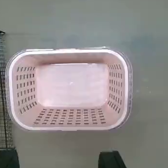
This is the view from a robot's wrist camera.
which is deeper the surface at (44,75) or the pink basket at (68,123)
surface at (44,75)
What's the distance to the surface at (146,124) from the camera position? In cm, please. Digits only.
62.6
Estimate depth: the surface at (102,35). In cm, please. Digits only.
60.0
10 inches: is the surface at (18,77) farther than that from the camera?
yes
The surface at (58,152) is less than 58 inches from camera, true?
yes
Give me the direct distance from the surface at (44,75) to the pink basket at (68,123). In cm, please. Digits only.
19.8
